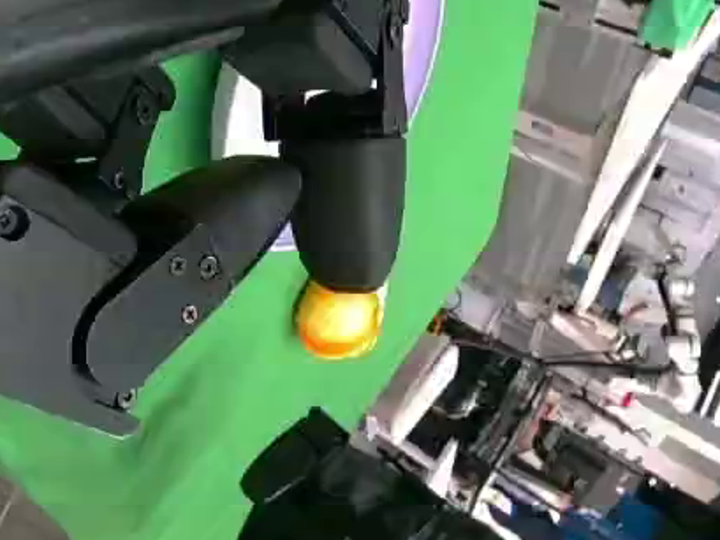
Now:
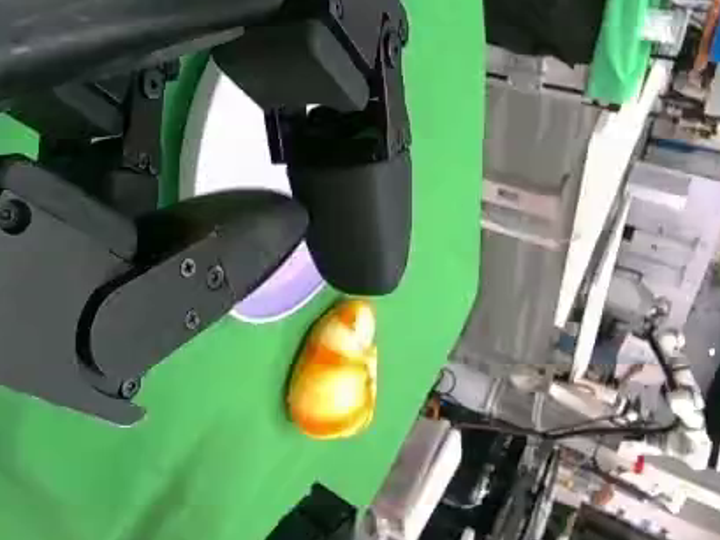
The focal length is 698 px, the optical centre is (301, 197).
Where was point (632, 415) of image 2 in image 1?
[628, 353]
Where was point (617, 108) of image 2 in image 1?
[668, 54]
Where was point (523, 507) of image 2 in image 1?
[508, 423]
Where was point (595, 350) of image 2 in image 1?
[604, 285]
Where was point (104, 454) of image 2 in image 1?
hidden
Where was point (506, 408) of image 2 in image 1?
[506, 331]
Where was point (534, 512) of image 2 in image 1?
[517, 429]
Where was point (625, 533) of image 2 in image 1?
[601, 459]
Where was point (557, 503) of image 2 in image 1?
[541, 424]
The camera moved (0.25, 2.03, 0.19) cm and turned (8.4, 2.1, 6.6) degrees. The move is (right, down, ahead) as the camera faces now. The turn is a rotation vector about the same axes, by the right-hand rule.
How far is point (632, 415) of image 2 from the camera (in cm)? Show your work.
Match in image 1: (628, 353)
Lens distortion: small
Without the rotation = (628, 353) rotated by (-8.4, -2.1, -6.6) degrees = (632, 422)
Disparity in y = 422 - 415 = 7 px, too small to triangulate
Depth by eye ≈ 288.3 cm
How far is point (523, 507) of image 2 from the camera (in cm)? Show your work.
Match in image 1: (508, 423)
Lens distortion: small
Without the rotation = (508, 423) rotated by (-8.4, -2.1, -6.6) degrees = (523, 513)
Disparity in y = 513 - 507 = 6 px, too small to triangulate
Depth by eye ≈ 324.3 cm
